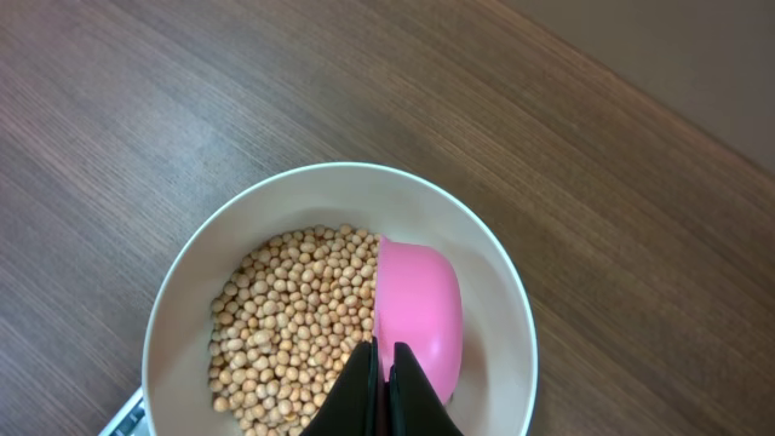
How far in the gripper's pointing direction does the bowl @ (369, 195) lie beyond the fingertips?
12.7 cm

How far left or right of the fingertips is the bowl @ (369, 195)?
Left by 0.8 cm

